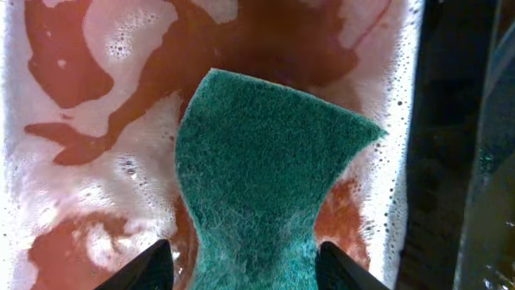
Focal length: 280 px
1. Fingertips to the green sponge at (260, 173): how far?
approximately 0.029 m
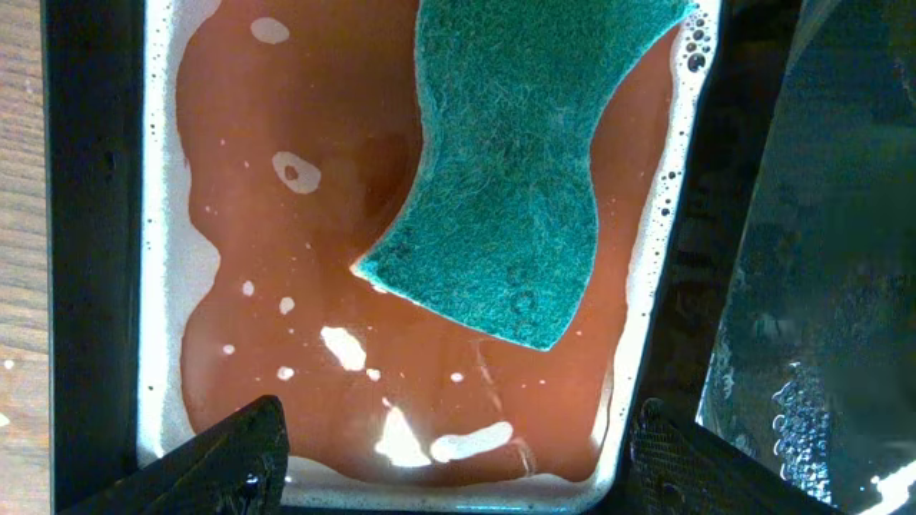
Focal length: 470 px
2. Fingertips to the green sponge at (517, 170): how far?
approximately 0.071 m
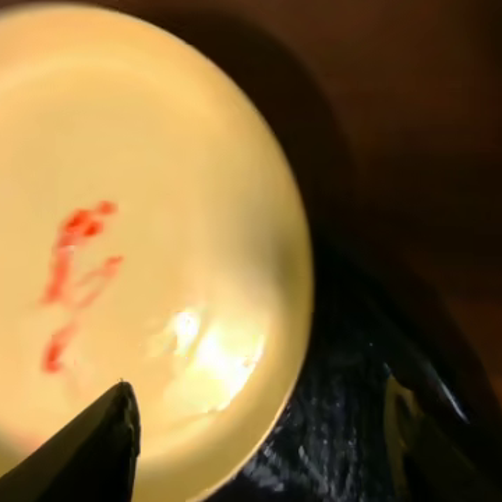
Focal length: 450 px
3. Fingertips to the plate at (59, 237): how far?
approximately 0.122 m
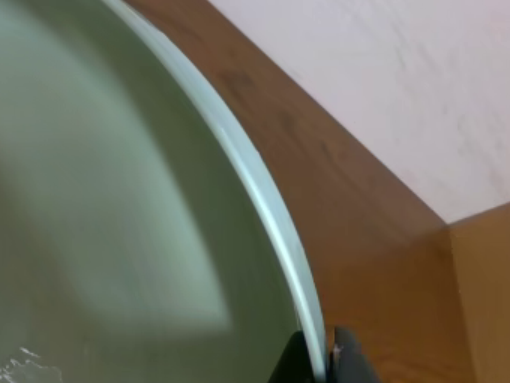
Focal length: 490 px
4. Fingertips to the light mint plate at (12, 223): how far?
approximately 0.090 m
